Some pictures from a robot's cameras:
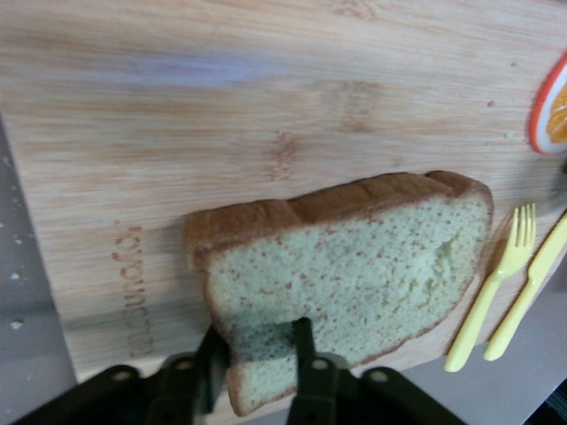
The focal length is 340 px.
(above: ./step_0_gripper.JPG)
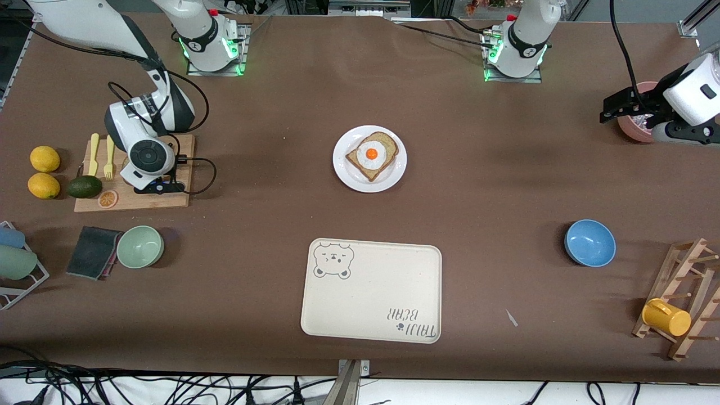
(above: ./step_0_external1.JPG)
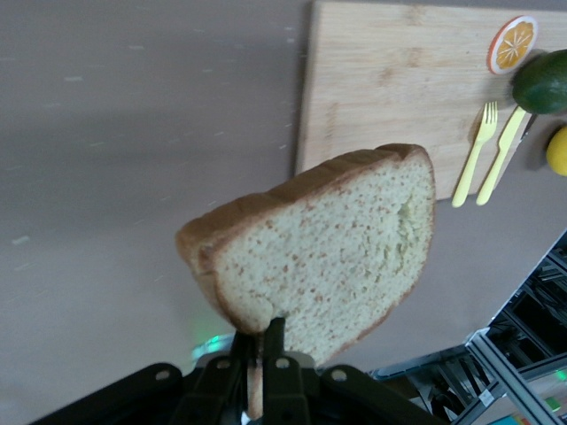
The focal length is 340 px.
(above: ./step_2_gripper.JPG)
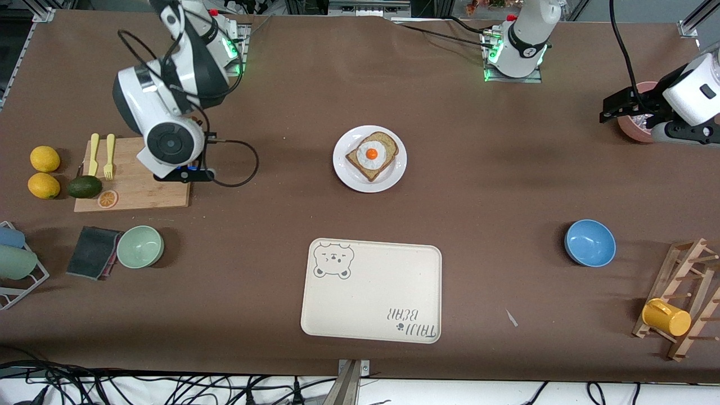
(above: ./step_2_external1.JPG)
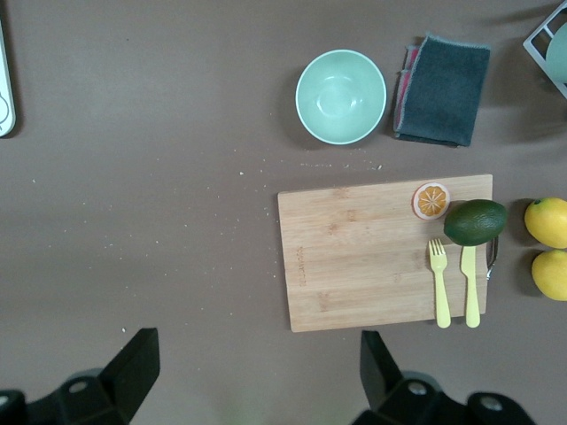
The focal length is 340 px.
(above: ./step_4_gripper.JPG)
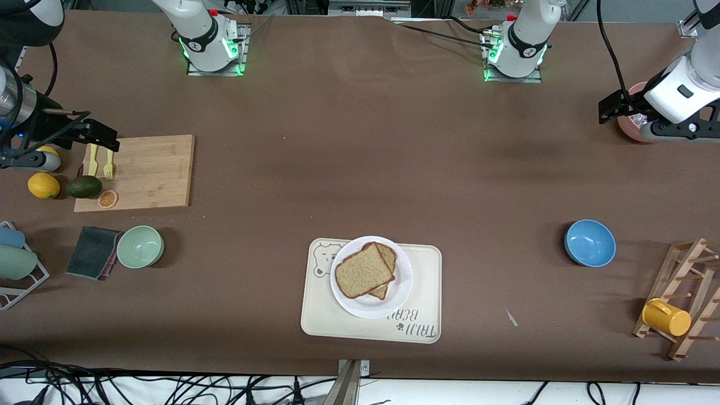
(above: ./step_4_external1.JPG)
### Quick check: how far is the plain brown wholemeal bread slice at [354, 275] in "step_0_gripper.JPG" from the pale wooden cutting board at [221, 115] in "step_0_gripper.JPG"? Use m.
It comes to 0.087 m.

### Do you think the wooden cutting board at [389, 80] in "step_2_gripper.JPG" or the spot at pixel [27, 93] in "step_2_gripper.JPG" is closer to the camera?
Pretty sure it's the spot at pixel [27, 93] in "step_2_gripper.JPG".

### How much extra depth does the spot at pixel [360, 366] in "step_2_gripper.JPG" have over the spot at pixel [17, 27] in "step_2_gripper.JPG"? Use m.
0.535 m, approximately.

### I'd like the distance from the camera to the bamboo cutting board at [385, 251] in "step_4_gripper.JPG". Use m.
0.544 m from the camera.

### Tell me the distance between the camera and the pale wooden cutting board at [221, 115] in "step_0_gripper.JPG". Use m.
The depth is 0.109 m.

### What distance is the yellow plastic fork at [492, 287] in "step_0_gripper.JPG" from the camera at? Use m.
Depth: 0.231 m.

